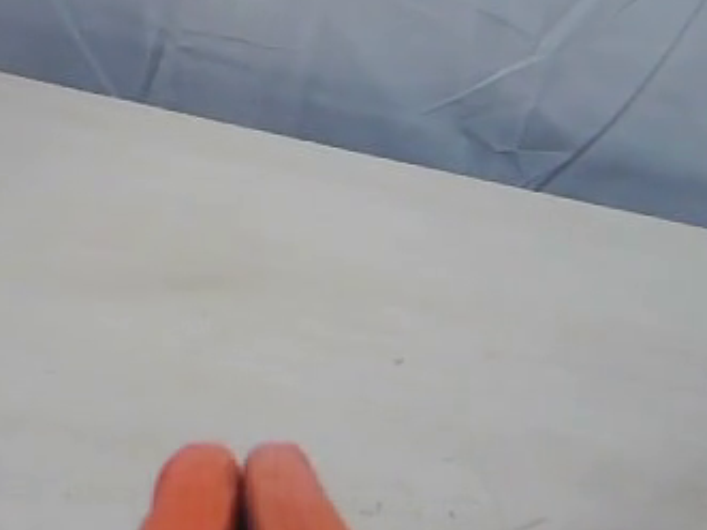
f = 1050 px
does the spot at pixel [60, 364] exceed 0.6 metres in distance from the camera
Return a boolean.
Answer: false
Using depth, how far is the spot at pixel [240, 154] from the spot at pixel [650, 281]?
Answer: about 0.258 metres
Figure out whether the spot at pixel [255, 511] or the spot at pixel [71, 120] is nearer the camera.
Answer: the spot at pixel [255, 511]
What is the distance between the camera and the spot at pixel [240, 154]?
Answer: about 0.665 metres
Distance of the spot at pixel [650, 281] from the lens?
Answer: about 0.648 metres
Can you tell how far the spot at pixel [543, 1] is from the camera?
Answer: about 0.723 metres
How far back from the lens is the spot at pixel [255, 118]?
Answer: about 0.773 metres
